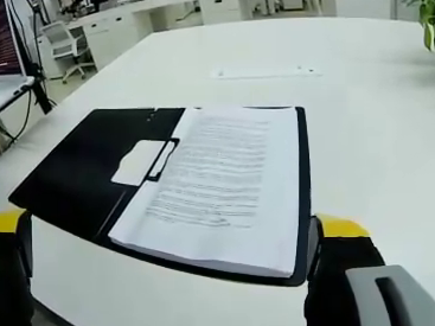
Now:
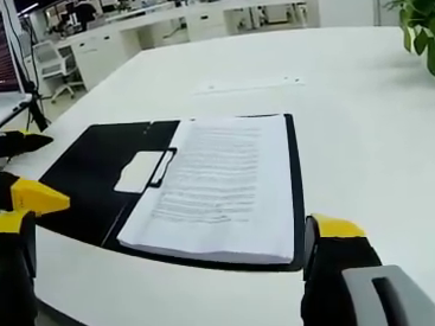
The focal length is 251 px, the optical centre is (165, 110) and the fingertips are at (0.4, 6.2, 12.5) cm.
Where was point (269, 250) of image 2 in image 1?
[269, 263]
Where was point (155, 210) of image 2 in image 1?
[151, 207]
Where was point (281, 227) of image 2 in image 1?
[284, 235]
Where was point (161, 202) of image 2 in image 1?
[158, 198]
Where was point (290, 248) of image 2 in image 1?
[292, 261]
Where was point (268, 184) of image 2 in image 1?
[274, 185]
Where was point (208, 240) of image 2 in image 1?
[204, 245]
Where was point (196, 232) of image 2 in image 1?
[192, 236]
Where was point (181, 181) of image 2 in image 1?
[181, 177]
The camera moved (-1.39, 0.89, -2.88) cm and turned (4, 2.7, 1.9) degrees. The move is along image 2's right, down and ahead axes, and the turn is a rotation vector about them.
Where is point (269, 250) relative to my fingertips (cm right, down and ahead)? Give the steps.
Match in image 1: (269, 263)
Lens distortion: too large to triangulate
Estimated depth: about 21.9 cm
Right of the camera: about 11.0 cm
Down from the camera: about 14.9 cm
Offset = (right, down, depth) - fingertips = (11.0, 14.9, 21.9) - (0.4, 6.2, 12.5) = (10.6, 8.7, 9.4) cm
If I closed now, would that point be between the fingertips? no
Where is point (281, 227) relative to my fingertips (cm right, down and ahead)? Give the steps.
Match in image 1: (284, 235)
Lens distortion: too large to triangulate
Estimated depth: about 24.2 cm
Right of the camera: about 13.3 cm
Down from the camera: about 13.4 cm
Offset = (right, down, depth) - fingertips = (13.3, 13.4, 24.2) - (0.4, 6.2, 12.5) = (12.9, 7.2, 11.7) cm
If I closed now, would that point be between the fingertips? no
